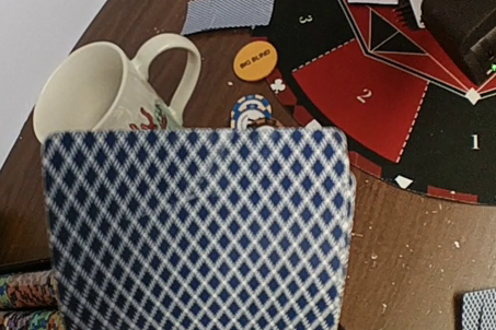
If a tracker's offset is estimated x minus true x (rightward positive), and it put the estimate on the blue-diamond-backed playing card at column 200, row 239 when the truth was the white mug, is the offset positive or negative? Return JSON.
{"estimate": "positive"}

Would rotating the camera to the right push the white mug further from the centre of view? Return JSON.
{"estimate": "yes"}

